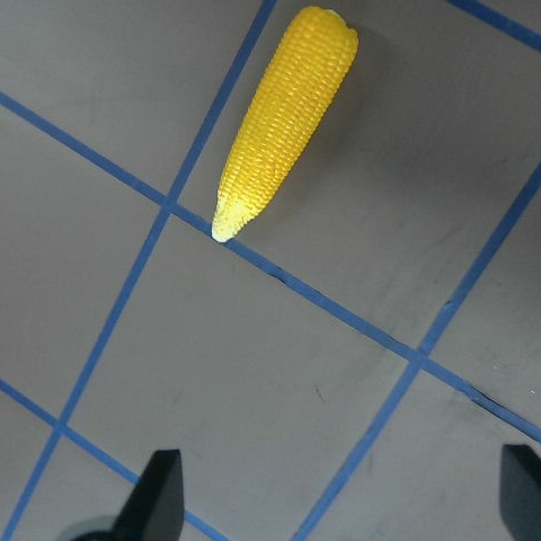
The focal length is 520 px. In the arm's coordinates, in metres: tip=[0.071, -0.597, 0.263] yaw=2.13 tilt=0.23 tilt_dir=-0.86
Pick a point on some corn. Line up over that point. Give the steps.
Corn: at (313, 55)
Spot straight below the gripper: (385, 300)
Offset right in the picture ≈ -0.047 m
Offset up in the picture ≈ 0.176 m
Picture right, in the arm's axes = (cos(yaw), sin(yaw)) = (cos(2.13), sin(2.13)) = (-0.531, 0.848)
Picture up, in the arm's axes = (-sin(yaw), cos(yaw)) = (-0.848, -0.531)
Move = offset right * picture right + offset up * picture up = -0.047 * (-0.531, 0.848) + 0.176 * (-0.848, -0.531) = (-0.124, -0.133) m
New position = tip + move = (0.071, -0.597) + (-0.124, -0.133) = (-0.053, -0.730) m
Distance to move = sqrt((-0.124)^2 + (-0.133)^2) = 0.182 m
Lined up before the move (within 0.02 m)? 0.182 >= 0.02, so no
